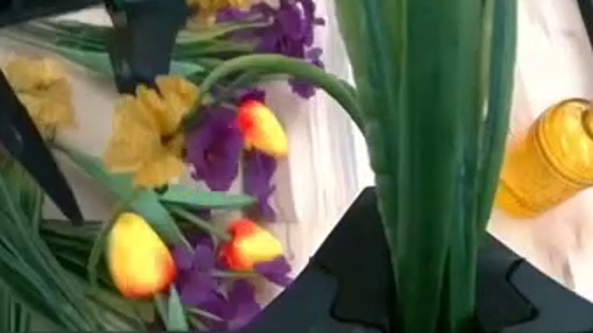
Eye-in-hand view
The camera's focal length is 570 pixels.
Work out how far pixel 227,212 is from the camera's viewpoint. It's 382 mm away.
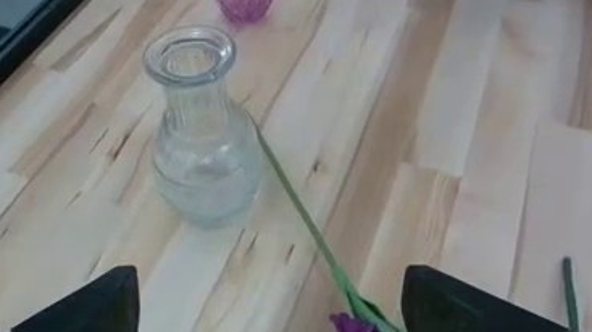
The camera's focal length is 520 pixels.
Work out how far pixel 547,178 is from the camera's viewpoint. It's 405 mm away.
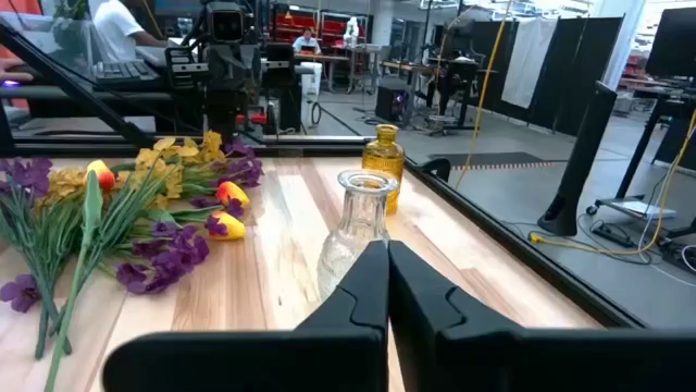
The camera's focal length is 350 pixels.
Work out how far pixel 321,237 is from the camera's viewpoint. It's 433 mm away.
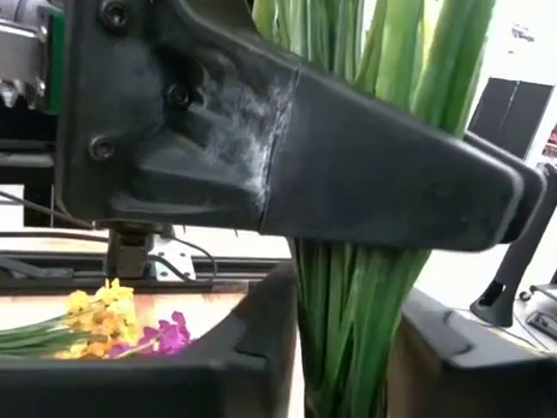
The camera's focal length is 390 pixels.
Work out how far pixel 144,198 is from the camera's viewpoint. It's 79 mm away.
